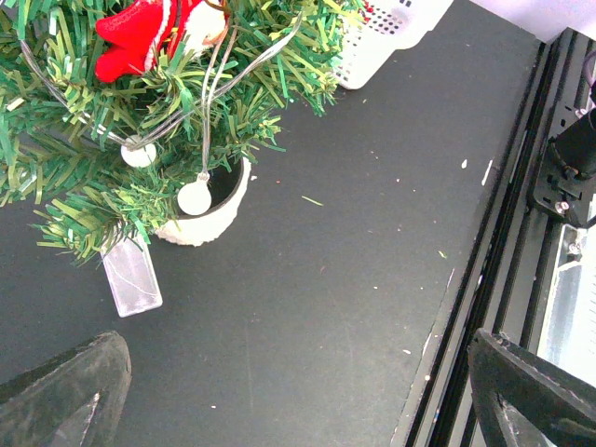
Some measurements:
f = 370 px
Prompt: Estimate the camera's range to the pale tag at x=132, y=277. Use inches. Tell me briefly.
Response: Around 11.4 inches.

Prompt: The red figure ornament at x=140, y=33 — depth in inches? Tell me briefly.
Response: 4.9 inches.

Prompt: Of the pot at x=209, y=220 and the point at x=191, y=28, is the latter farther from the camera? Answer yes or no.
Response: No.

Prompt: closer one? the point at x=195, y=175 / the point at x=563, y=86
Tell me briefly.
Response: Pretty sure it's the point at x=195, y=175.

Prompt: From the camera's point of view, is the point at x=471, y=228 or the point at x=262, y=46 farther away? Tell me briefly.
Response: It's the point at x=471, y=228.

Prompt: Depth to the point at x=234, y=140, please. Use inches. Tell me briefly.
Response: About 6.7 inches.

